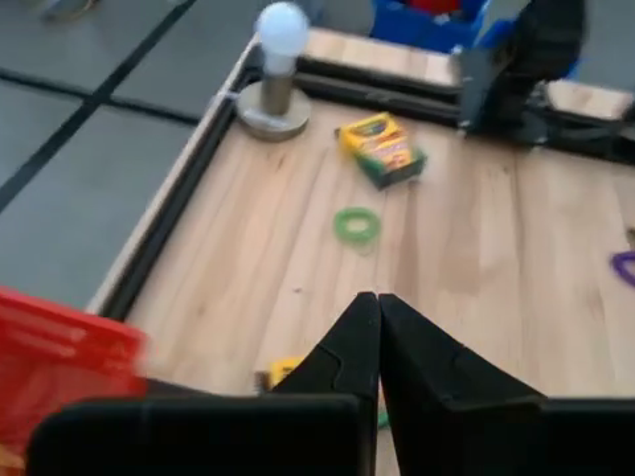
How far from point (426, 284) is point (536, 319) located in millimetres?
120

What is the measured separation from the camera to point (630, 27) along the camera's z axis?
239.7 cm

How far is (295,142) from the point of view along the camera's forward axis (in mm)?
570

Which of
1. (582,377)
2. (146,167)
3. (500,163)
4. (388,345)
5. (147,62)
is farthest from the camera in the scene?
(147,62)

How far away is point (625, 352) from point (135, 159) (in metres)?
1.661

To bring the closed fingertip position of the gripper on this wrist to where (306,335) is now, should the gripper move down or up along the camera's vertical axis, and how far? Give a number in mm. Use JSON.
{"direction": "down", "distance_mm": 75}

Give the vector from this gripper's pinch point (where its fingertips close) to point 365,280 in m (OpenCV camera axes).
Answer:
(0.036, 0.026, 0.348)

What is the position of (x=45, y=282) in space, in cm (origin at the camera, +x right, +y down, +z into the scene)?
(-84.3, 13.8, 136.4)

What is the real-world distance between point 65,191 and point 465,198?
1.509m

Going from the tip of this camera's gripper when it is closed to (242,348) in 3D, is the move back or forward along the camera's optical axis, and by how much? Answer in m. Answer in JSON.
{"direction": "forward", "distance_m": 0.300}

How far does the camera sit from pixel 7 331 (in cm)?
24.0

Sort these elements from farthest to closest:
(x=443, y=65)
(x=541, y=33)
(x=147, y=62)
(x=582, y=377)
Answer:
(x=147, y=62)
(x=443, y=65)
(x=541, y=33)
(x=582, y=377)

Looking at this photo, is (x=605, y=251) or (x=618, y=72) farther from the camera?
(x=618, y=72)

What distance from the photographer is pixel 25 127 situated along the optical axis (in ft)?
5.703

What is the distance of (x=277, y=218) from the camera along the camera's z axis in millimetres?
497

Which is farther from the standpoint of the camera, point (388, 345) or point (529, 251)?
point (529, 251)

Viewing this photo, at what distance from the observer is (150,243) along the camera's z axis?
0.453 metres

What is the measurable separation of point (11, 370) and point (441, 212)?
0.433 meters

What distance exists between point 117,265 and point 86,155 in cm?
144.4

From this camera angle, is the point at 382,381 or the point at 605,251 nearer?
the point at 382,381

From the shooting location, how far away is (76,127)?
1.755 m

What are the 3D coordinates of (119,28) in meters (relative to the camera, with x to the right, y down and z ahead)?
(-0.972, -1.034, 2.157)

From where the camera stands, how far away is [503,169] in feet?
1.841

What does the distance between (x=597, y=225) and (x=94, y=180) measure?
160.7cm

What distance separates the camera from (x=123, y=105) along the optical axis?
1.844 m

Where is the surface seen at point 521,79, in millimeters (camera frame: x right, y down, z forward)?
(261, -202, 532)

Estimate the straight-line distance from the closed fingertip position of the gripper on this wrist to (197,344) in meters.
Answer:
0.337
